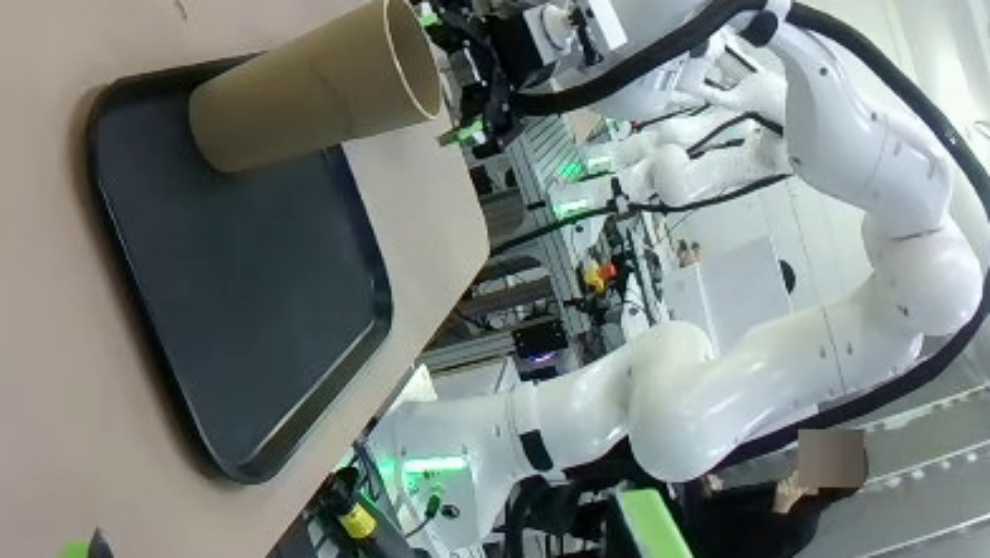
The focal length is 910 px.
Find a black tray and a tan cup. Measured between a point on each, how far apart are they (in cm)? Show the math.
Black tray: pixel (256, 268), depth: about 64.1 cm
Tan cup: pixel (357, 79), depth: about 55.1 cm
Difference in the image plane: about 14.2 cm
Depth difference = 64.1 - 55.1 = 9.0 cm
Total distance = sqrt(difference in the image plane^2 + depth difference^2) = sqrt(14.2^2 + 9.0^2) = 16.8 cm
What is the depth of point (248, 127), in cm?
59.0
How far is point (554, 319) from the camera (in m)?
2.566
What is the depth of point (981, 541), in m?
2.910
